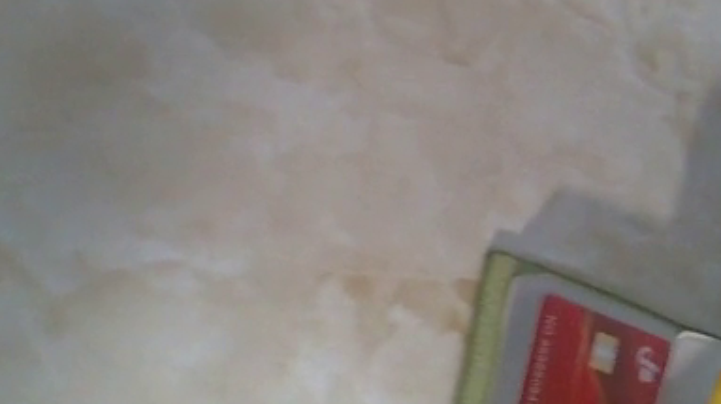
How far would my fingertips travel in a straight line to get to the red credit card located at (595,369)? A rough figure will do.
About 6 inches.
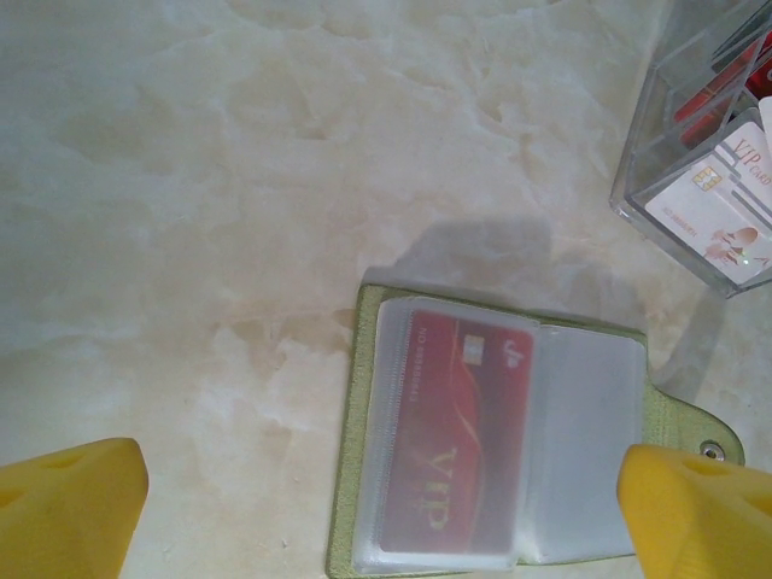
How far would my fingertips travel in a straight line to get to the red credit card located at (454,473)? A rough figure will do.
About 4 inches.
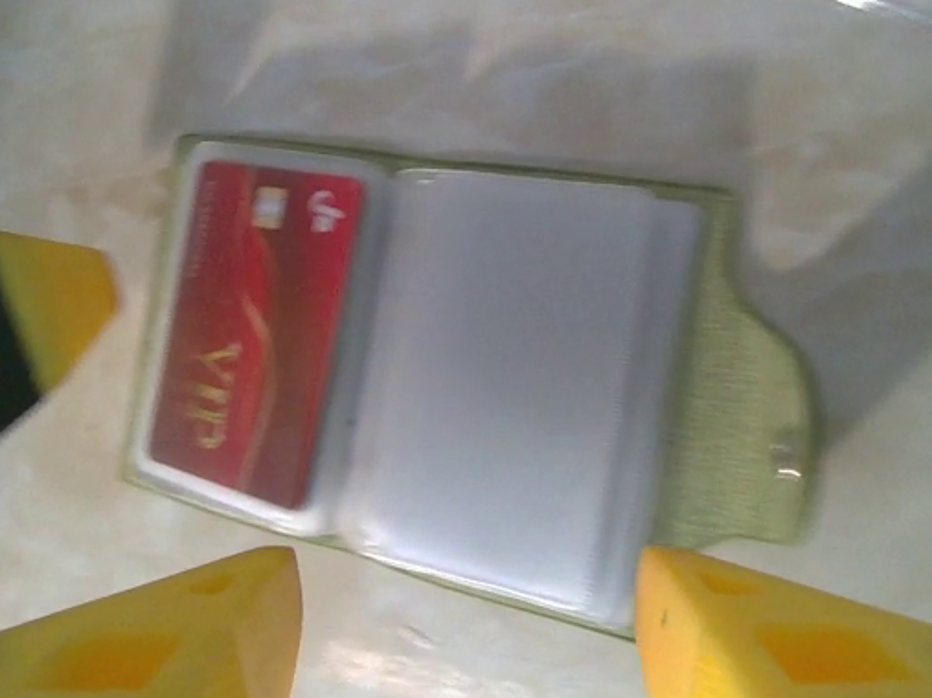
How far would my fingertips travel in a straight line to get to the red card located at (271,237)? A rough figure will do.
About 5 inches.
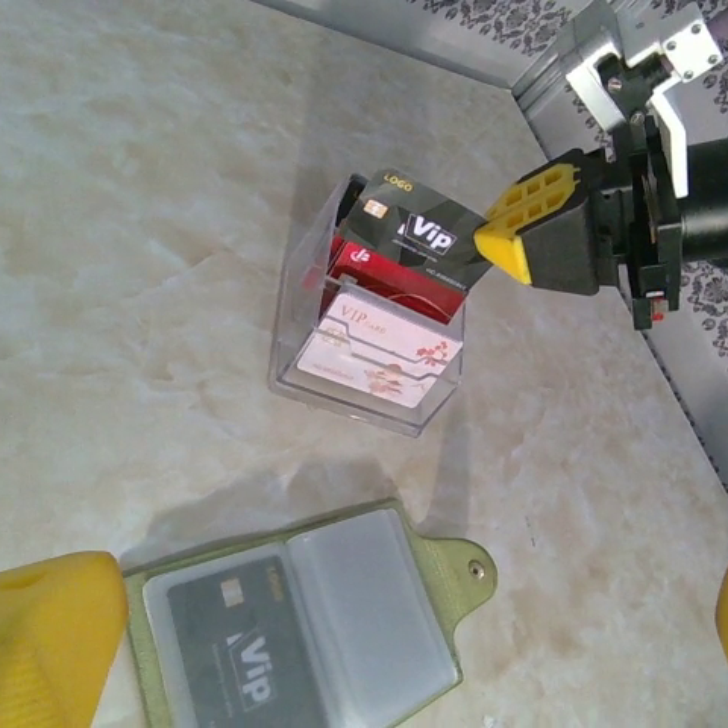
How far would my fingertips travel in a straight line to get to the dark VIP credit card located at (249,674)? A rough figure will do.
About 8 inches.
